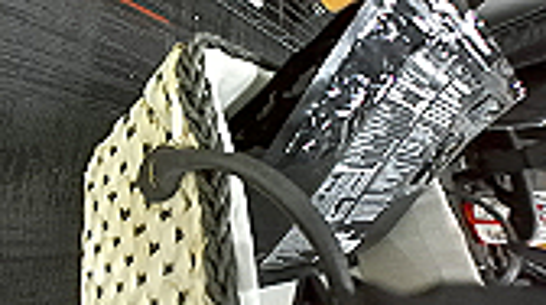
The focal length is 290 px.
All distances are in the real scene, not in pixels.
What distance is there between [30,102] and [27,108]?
1.1 cm

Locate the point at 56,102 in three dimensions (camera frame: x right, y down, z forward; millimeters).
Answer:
(-333, -91, 453)

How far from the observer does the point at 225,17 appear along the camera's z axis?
74.8 centimetres

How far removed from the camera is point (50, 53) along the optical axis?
45.9cm

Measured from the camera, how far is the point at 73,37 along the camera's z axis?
488 mm

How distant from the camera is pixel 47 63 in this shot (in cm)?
45.4

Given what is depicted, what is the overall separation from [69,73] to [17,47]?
2.74 inches

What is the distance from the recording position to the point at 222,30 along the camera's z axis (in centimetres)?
73.3

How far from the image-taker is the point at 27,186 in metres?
0.408

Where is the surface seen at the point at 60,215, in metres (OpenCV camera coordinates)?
(-0.308, 0.082, 0.427)

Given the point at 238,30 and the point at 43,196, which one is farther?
the point at 238,30

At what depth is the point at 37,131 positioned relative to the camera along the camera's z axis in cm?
42.8

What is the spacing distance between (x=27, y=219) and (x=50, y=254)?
5.9 centimetres

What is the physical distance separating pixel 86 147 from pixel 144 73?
188 millimetres

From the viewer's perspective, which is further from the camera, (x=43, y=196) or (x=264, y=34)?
(x=264, y=34)

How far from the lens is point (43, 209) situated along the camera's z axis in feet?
1.362
